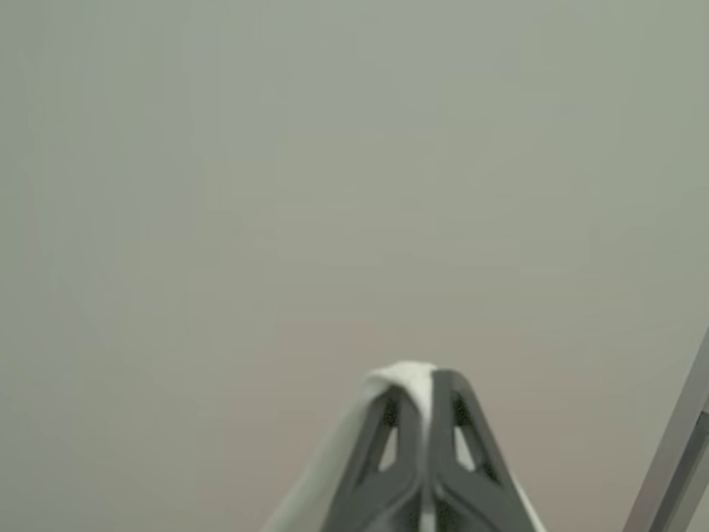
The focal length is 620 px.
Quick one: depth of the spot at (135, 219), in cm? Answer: 39.6 centimetres.
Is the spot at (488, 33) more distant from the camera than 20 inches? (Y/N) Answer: N.
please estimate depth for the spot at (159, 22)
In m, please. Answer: 0.378 metres.
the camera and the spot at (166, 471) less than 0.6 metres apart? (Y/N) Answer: Y.
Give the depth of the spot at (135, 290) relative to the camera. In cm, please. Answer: 40.4 centimetres.
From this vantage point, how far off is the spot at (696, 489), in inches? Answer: 18.7 inches.
